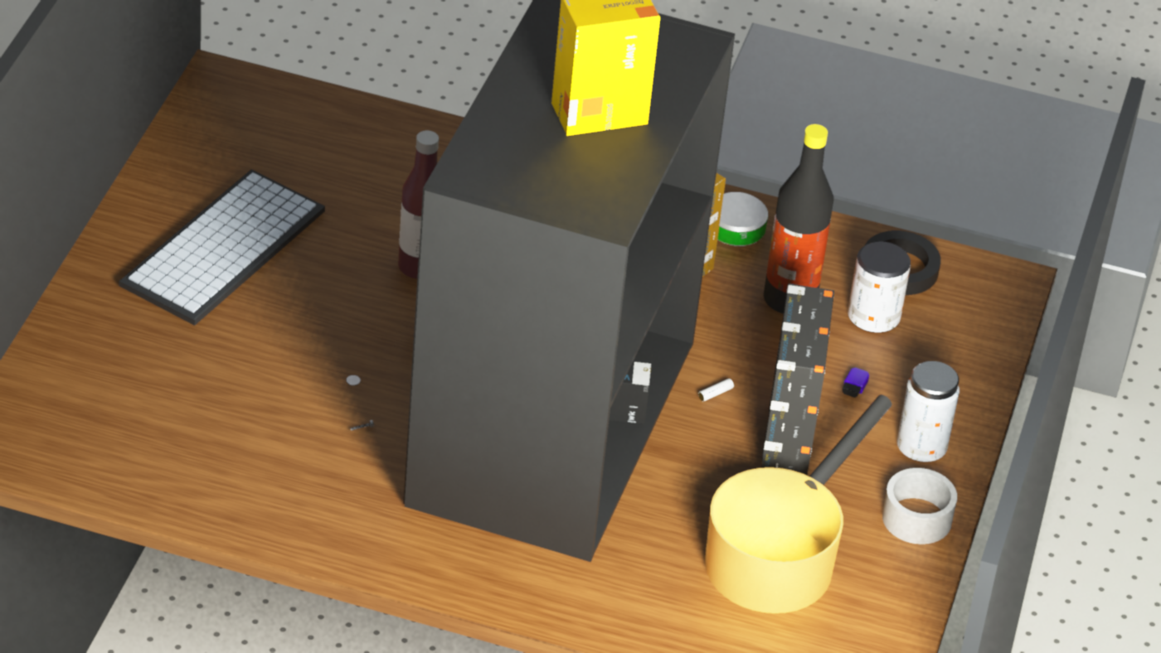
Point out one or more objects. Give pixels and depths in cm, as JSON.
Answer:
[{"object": "box", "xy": [798, 378], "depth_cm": 466.8}]

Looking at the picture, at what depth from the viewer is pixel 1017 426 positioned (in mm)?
6165

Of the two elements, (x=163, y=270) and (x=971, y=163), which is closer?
(x=163, y=270)

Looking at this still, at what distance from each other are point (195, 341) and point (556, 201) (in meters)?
0.767

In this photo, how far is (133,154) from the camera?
5.190 m

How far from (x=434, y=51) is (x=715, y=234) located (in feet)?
6.027

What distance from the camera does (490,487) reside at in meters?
4.641

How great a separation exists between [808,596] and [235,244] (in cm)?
98.8

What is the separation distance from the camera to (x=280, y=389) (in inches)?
191.27

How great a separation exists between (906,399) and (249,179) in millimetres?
1011

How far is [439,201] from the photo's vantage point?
4353 millimetres

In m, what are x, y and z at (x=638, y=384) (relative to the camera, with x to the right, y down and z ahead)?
(0.077, 0.077, 4.802)

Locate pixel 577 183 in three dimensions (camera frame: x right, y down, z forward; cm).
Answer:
(-0.4, -17.3, 438.1)

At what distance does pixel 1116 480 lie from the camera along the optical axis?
608.7cm

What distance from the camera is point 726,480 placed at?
4.798 metres

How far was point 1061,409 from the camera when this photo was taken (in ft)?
16.463

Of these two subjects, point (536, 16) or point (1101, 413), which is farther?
point (1101, 413)

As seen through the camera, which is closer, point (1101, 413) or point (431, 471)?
point (431, 471)
